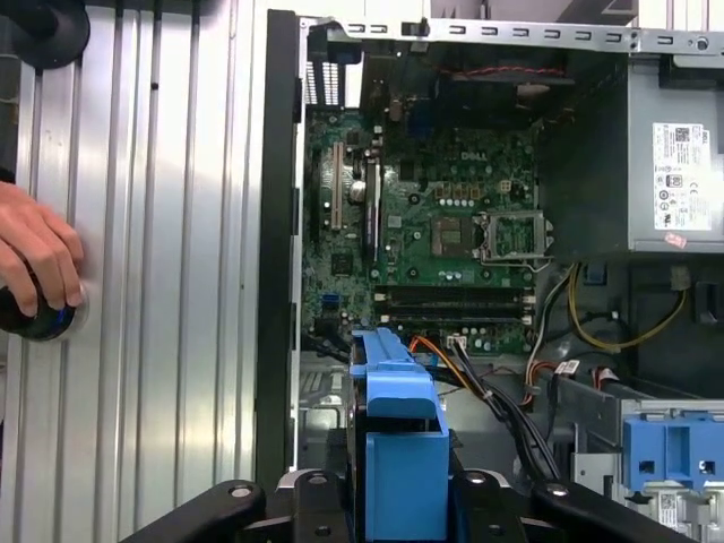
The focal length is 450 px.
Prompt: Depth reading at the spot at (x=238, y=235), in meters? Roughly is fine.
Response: 0.47

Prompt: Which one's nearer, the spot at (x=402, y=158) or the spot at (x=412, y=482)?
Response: spot at (x=412, y=482)

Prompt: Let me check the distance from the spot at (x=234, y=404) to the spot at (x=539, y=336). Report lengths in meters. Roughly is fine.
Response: 0.32

